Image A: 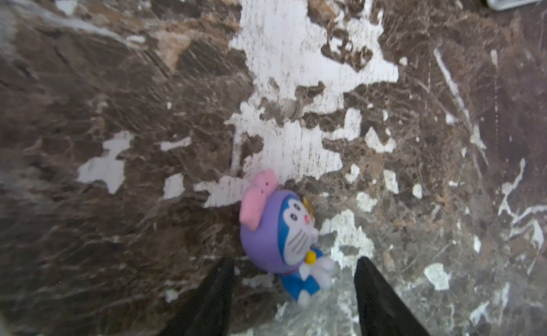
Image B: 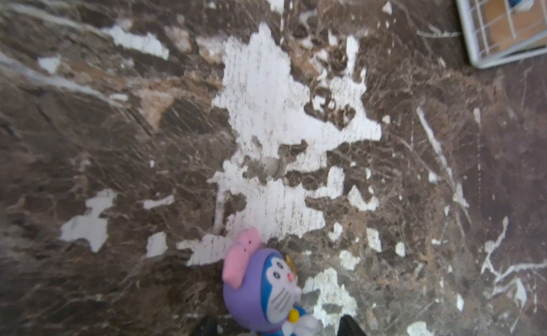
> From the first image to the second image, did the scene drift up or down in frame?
Down.
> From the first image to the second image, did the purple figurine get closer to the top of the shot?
No.
